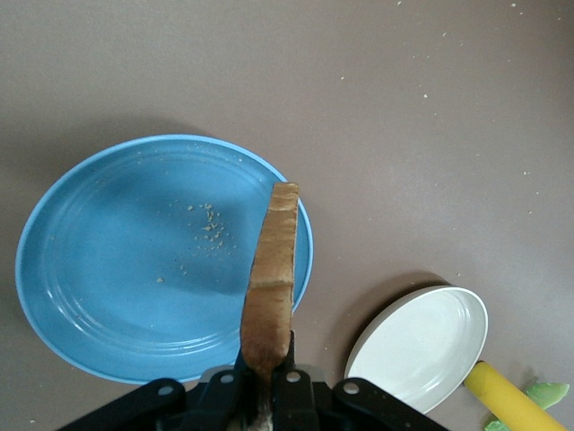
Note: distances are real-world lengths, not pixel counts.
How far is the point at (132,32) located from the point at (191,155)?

about 8.0cm

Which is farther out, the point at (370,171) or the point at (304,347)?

the point at (304,347)

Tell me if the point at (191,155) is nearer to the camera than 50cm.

yes

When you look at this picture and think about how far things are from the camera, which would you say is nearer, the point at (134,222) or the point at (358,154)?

the point at (134,222)

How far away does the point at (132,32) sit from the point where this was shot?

about 20.9cm

